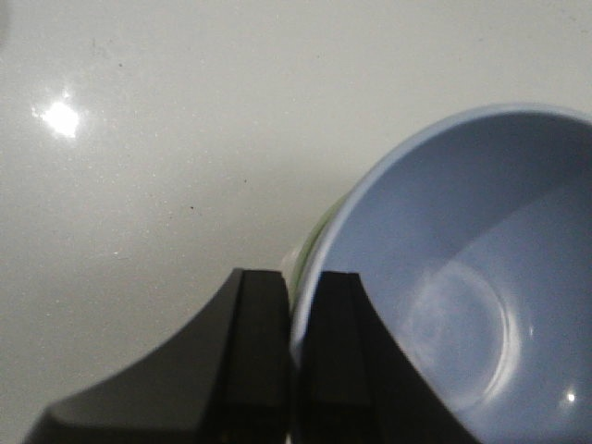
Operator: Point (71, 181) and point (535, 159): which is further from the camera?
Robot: point (71, 181)
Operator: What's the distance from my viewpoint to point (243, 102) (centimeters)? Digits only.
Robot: 25.9
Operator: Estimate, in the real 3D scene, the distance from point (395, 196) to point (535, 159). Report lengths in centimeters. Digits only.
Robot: 4.5
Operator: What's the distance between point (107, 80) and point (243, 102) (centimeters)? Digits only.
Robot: 7.6
